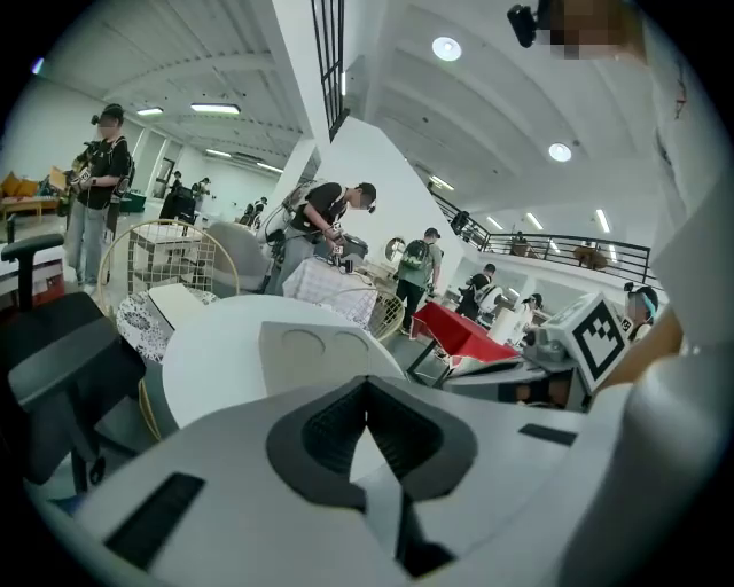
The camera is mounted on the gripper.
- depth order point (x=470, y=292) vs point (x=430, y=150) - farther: point (x=430, y=150)
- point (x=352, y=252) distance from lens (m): 2.90
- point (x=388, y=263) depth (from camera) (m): 3.76
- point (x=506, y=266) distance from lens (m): 4.34
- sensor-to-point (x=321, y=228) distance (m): 1.32
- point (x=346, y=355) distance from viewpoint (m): 0.31
